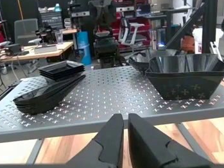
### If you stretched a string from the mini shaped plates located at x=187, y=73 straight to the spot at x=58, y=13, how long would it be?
about 493.6cm

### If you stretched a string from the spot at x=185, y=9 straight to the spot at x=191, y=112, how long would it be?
about 362.8cm

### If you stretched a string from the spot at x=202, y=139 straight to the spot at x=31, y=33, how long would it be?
about 375.2cm

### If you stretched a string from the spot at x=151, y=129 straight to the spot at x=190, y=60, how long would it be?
about 23.1cm

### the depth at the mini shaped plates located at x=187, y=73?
about 22.6cm

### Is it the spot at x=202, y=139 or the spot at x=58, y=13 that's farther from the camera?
the spot at x=58, y=13

